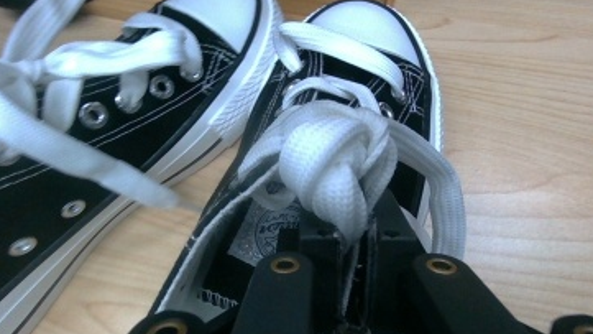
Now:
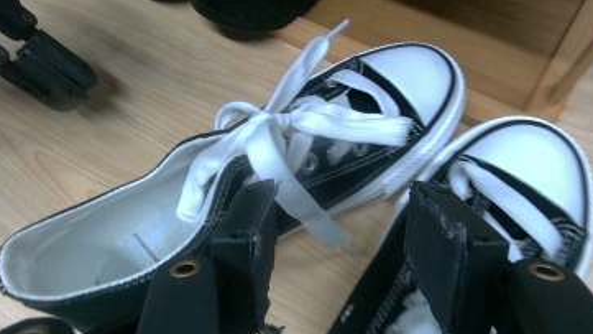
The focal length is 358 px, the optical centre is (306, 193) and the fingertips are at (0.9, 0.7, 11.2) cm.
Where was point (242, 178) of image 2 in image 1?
out of view
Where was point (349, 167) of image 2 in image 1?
[155, 112]
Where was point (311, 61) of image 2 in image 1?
out of view
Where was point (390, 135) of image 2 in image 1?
[164, 52]
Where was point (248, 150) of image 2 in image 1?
out of view
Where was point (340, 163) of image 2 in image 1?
[141, 110]
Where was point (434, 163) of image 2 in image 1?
[260, 89]
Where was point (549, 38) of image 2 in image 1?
out of view
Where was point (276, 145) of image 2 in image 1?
[7, 91]
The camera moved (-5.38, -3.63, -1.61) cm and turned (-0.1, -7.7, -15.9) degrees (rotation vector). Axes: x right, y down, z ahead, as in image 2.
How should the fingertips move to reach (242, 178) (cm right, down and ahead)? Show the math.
Match in image 1: out of view, so can't triangulate
Depth by eye ≈ 14.1 cm
Right of the camera = (x − centre x) × depth ÷ focal length = (242 − 306) × 14.1 ÷ 358 = -2.5 cm
Down from the camera = (y − centre y) × depth ÷ focal length = (178 − 193) × 14.1 ÷ 358 = -0.6 cm
Offset = (right, down, depth) − fingertips = (-2.5, -0.6, 14.1) − (0.9, 0.7, 11.2) = (-3.4, -1.3, 2.9) cm
Would the fingertips close on that exact spot? no
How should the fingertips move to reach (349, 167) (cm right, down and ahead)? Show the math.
Match in image 1: (155, 112)
Lens distortion: small
With the camera's turn undone = (155, 112) rotated by (0.1, 7.7, 15.9) degrees = (235, 84)
Parallax in x = 235 − 349 = -114 px
Pixels from centre = 235 − 306 = -71 px
Depth = (focal length × move right − pixels from centre × move ahead) ÷ parallax = (358 × (-5.38) − (-71) × (-1.61)) ÷ (-114) = (-1926.04 − 114.31) ÷ (-114) = -2040.35 ÷ (-114) = 17.9 cm
Right of the camera = (x − centre x) × depth ÷ focal length = (349 − 306) × 17.9 ÷ 358 = 2.1 cm
Down from the camera = (y − centre y) × depth ÷ focal length = (167 − 193) × 17.9 ÷ 358 = -1.3 cm
Offset = (right, down, depth) − fingertips = (2.1, -1.3, 17.9) − (0.9, 0.7, 11.2) = (1.2, -2.0, 6.7) cm
Would the fingertips close on that exact spot? no
